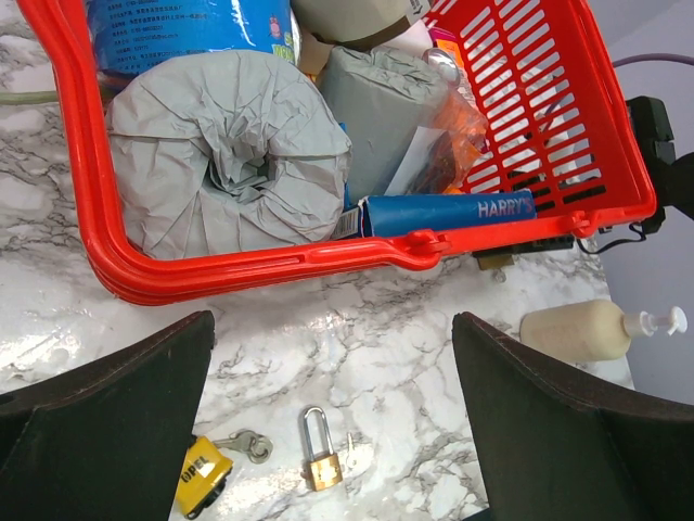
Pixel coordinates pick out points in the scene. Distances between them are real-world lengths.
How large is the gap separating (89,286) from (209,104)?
0.235 metres

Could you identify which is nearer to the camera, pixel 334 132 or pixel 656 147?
pixel 334 132

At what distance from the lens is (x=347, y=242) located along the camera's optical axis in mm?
188

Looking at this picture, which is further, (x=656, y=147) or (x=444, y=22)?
(x=444, y=22)

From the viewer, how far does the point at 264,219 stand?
0.652ft

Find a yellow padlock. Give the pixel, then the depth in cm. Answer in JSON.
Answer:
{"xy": [201, 472], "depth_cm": 32.4}

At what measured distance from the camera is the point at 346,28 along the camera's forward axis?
1.080 feet

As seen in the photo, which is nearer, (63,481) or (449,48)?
(63,481)

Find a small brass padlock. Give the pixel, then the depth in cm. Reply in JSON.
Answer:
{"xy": [322, 461], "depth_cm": 39.9}

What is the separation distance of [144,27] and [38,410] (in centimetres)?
19.3

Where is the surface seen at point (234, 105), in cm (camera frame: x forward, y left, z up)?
(18.7, 5.1, 7.1)

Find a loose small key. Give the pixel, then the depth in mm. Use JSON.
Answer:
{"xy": [349, 447], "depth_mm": 425}

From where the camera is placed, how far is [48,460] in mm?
69

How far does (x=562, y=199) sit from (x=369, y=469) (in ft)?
1.114

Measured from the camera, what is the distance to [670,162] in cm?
42.4

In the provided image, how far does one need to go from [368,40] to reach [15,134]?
11.66 inches

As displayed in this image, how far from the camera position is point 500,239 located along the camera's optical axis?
258 millimetres

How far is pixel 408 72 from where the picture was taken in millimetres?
350

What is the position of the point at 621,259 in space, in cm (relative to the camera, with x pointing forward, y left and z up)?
(79.5, -51.4, 1.1)

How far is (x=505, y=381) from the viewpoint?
97mm
